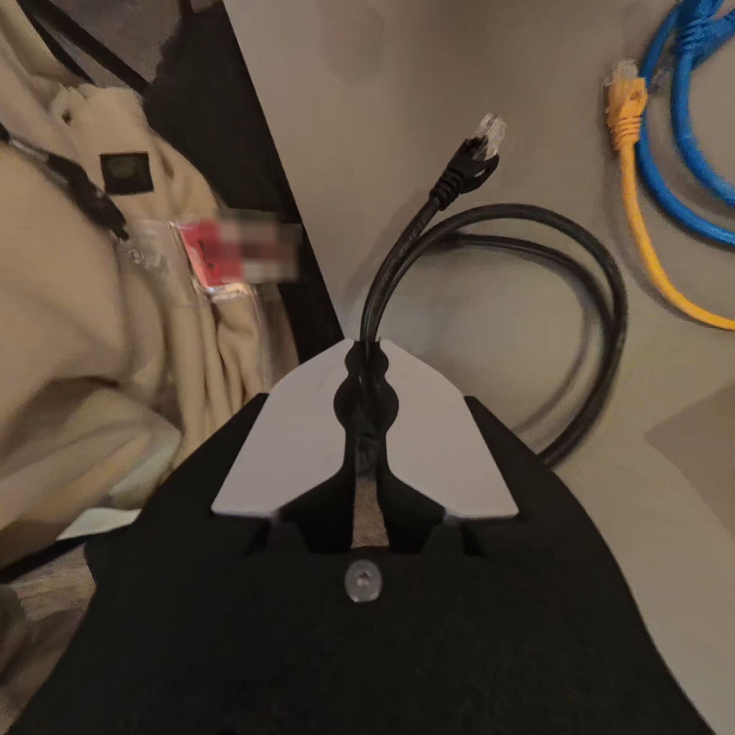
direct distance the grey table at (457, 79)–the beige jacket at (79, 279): 26.1 cm.
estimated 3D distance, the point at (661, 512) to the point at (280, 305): 31.0 cm.
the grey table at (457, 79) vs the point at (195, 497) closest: The point at (195, 497).
